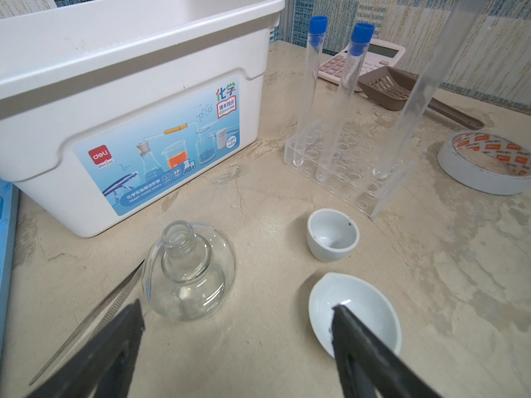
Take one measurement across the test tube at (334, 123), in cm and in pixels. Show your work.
Actual size ≈ 16.6 cm
Edges: (317, 179), (366, 23)
Size in the image = √((366 - 317)² + (179 - 23)²) = 164 px
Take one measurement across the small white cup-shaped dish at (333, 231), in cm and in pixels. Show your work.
Actual size ≈ 4.6 cm
Edges: (332, 209), (334, 260)
Size in the image = √((334 - 332)² + (260 - 209)²) = 51 px
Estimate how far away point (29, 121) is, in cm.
16.1
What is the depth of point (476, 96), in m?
0.446
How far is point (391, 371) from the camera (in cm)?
6.0
